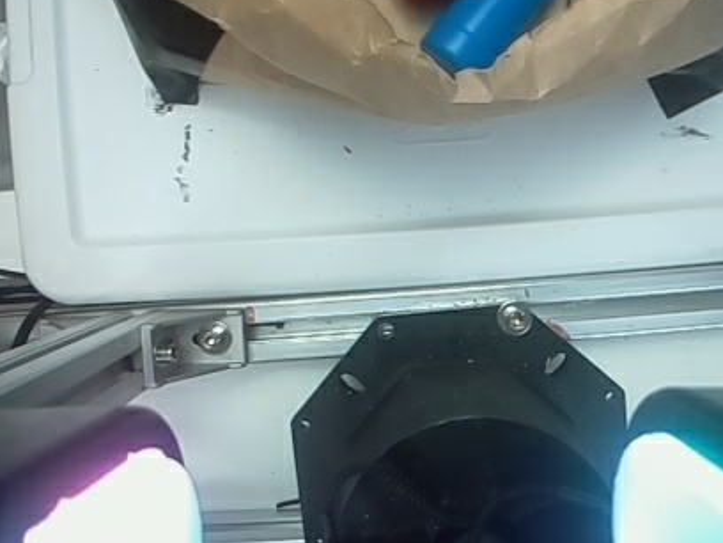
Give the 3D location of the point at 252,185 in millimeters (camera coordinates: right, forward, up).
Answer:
(-55, 294, 43)

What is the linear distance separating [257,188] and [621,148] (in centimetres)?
17.9

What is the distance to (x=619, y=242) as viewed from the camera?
0.274 m

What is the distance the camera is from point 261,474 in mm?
308

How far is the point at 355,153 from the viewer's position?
0.945ft

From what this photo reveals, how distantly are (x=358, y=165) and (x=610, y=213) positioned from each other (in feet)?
0.408

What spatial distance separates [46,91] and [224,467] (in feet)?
0.728

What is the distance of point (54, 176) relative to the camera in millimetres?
309

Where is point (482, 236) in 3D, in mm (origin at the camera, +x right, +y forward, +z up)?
(59, 282, 17)

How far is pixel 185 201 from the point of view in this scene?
0.299 m

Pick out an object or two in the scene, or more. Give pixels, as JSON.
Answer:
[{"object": "bag", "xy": [286, 34]}, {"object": "aluminium rail", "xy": [590, 322]}]

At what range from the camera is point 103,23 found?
0.304 m

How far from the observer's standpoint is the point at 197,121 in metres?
0.297

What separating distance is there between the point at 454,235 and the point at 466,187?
2.4 cm

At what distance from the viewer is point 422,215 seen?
28.5cm
